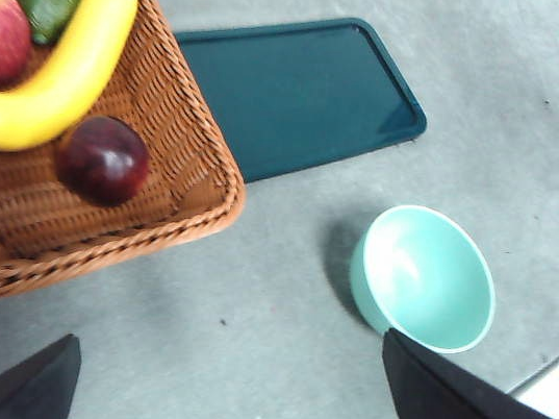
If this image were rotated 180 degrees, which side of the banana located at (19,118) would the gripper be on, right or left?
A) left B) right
A
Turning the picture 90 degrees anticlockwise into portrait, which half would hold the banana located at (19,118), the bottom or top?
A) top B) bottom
B
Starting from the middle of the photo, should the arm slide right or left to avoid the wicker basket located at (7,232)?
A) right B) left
A
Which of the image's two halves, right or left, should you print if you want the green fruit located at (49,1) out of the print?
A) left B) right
B
